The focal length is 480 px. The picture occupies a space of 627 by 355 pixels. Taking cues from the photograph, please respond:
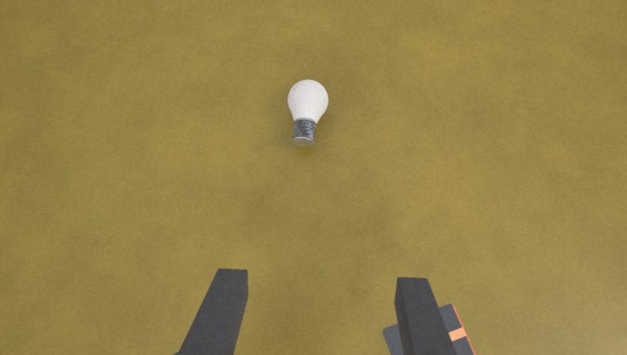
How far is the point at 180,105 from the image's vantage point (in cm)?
39.3

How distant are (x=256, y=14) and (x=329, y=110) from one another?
0.116m

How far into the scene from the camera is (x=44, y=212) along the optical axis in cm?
36.2

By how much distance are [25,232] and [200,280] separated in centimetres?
13.9

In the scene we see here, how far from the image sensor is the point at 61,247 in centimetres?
35.3

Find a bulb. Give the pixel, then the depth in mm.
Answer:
(307, 109), 360 mm

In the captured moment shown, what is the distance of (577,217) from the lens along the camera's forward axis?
35.7cm

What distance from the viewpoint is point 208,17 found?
42.4 centimetres

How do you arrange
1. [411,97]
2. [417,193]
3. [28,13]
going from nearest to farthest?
[417,193], [411,97], [28,13]

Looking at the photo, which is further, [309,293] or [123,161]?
[123,161]

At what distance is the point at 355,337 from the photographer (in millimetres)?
329

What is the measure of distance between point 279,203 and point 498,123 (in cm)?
18.7

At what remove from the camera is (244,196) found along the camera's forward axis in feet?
1.197

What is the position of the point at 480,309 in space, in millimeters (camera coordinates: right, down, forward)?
(117, 92, 334)

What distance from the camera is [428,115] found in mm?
387

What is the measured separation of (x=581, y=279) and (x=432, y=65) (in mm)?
200

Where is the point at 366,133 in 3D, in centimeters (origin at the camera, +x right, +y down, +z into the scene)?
(4.2, -3.6, 38.2)

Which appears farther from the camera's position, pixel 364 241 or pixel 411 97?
pixel 411 97
